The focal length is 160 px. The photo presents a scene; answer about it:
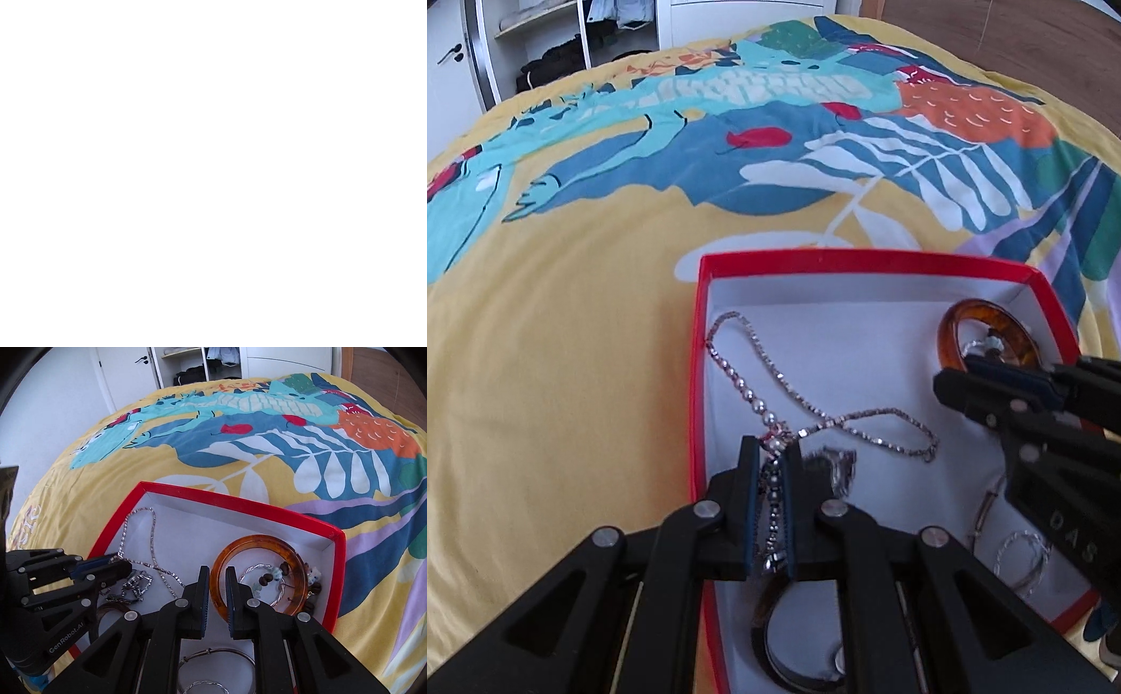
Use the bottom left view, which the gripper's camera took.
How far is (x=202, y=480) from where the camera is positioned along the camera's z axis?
192 mm

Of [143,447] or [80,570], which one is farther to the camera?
[143,447]

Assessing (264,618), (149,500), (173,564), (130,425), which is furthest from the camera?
(130,425)

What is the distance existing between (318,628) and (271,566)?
7.6 cm

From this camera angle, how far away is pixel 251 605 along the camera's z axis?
0.250ft

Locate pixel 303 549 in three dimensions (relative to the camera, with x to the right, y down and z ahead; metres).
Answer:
(0.076, 0.018, 0.132)

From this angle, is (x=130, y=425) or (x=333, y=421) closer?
(x=333, y=421)

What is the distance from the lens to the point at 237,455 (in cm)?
19.9

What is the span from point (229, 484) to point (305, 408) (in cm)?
40.1

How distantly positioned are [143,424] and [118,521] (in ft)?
1.31

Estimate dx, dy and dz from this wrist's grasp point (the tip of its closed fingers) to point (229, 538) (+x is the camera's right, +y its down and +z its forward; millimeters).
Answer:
(10, -28, 22)

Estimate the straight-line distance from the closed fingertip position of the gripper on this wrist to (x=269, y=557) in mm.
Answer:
46

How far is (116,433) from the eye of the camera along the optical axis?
0.40m

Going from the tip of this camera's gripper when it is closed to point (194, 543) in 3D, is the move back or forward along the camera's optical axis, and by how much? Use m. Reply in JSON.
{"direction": "forward", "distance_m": 0.025}

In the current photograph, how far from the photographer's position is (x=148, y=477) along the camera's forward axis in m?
0.22

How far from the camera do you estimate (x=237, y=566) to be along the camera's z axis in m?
0.14

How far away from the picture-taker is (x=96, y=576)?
101 millimetres

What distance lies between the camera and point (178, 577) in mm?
139

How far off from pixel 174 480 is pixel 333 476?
0.695 ft

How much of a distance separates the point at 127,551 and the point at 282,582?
0.16 meters

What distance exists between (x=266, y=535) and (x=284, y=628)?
0.269 feet

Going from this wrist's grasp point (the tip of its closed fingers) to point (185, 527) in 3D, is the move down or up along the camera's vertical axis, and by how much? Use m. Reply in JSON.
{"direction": "up", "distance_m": 0.039}

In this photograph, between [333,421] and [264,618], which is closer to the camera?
[264,618]

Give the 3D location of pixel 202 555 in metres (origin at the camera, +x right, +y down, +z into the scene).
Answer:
(-0.013, 0.024, 0.147)

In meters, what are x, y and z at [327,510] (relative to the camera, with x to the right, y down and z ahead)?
(0.114, -0.020, 0.143)

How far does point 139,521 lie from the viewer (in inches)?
6.96

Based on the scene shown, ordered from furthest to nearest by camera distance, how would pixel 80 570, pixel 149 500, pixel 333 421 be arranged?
pixel 333 421 > pixel 149 500 > pixel 80 570
